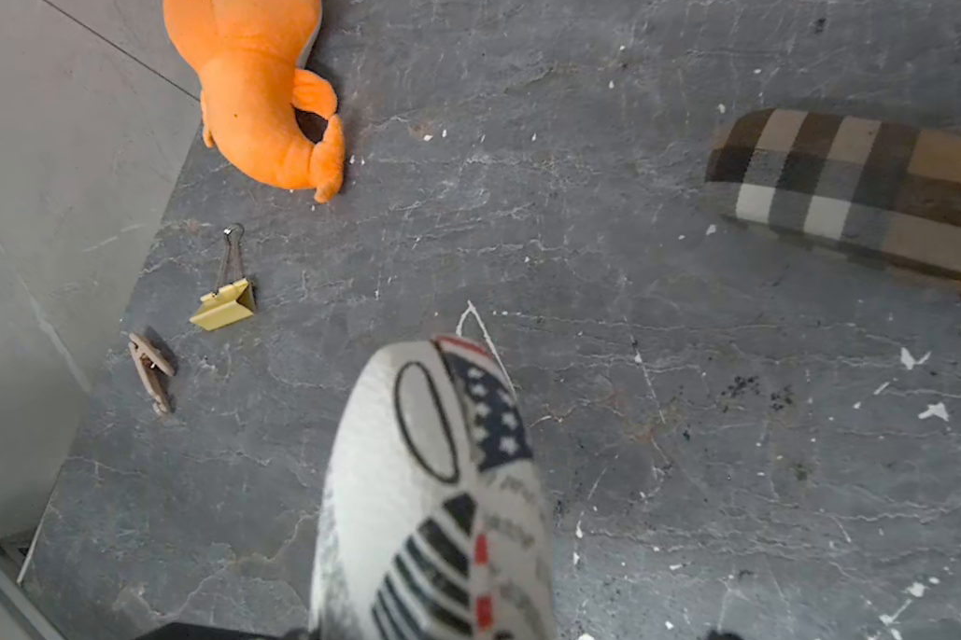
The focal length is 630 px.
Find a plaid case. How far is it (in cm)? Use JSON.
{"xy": [929, 201], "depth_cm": 27.0}
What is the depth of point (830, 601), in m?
0.28
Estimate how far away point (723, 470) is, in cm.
31.6
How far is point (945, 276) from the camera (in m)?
0.28
